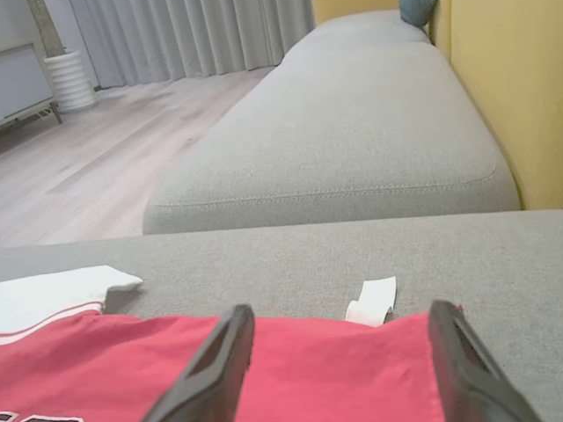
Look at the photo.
How far does the camera sit from point [257, 54]? Measure in feet. Roughly is fine. Return JSON. -> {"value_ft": 12}
How far does the camera sit from point [188, 44]? Measure in feet. Roughly is fine. Return JSON. -> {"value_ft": 13}
How far does the camera sit from point [119, 1]? Measure in feet. Roughly is fine. Return JSON. -> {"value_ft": 13}
